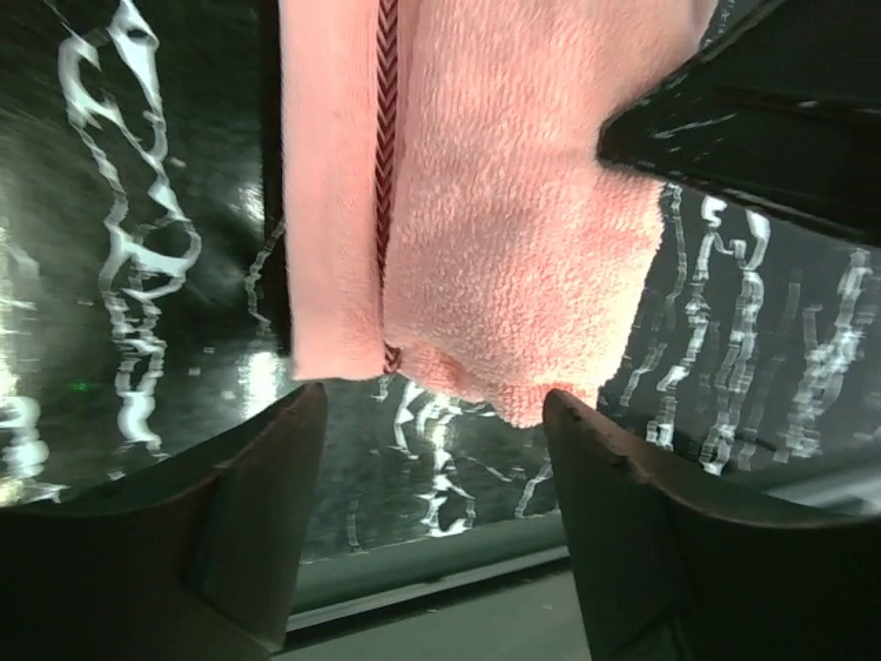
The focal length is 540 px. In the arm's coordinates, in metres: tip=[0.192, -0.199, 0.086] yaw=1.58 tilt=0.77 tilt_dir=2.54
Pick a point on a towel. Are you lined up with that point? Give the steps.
Towel: at (470, 258)
Spot straight below the gripper: (361, 353)
Offset right in the image: about 0.020 m
Offset up in the image: about 0.039 m
Image right, in the arm's axes = (cos(yaw), sin(yaw)) = (cos(1.58), sin(1.58)) = (-0.009, 1.000)
Image up, in the arm's axes = (-sin(yaw), cos(yaw)) = (-1.000, -0.009)
Move = offset right * image right + offset up * image up = 0.020 * (-0.009, 1.000) + 0.039 * (-1.000, -0.009) = (-0.039, 0.020) m
Target = tip + move = (0.192, -0.199) + (-0.039, 0.020) = (0.153, -0.179) m
Length of the move = sqrt((-0.039)^2 + 0.020^2) = 0.044 m
Lined up (within 0.02 m)? 0.044 >= 0.02, so no
